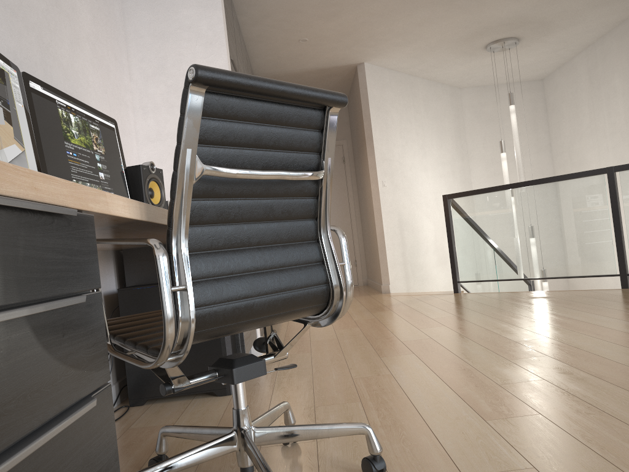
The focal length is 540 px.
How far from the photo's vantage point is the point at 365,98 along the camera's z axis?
20.9 feet

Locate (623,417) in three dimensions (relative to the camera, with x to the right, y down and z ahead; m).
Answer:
(0.92, 0.54, 1.63)

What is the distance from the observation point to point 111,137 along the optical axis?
2.37 metres

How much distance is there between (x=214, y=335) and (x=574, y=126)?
23.9 feet

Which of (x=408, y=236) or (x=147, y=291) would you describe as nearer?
(x=147, y=291)

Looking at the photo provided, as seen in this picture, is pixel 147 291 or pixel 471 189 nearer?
pixel 147 291

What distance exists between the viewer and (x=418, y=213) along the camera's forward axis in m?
6.85

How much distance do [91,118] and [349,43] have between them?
159 inches

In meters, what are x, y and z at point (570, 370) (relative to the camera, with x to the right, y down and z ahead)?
(1.03, 0.54, 2.20)

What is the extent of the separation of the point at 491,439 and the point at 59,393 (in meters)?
1.27

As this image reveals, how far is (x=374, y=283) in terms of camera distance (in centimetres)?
701

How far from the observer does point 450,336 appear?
323cm

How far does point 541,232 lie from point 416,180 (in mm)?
2247

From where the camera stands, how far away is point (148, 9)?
3.32m

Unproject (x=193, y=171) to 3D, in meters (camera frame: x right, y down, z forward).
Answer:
(-0.25, -0.13, 1.13)

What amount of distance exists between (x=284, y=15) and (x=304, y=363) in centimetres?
327

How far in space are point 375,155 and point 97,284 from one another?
222 inches

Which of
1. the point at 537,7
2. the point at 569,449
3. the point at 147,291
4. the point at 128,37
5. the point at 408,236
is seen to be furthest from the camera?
the point at 408,236

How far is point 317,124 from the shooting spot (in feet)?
4.53

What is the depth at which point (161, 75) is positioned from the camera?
10.9 ft

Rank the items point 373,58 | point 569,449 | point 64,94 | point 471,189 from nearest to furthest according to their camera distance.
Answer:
point 569,449, point 64,94, point 373,58, point 471,189

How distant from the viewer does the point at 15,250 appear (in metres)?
0.65

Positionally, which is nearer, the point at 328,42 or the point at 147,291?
the point at 147,291
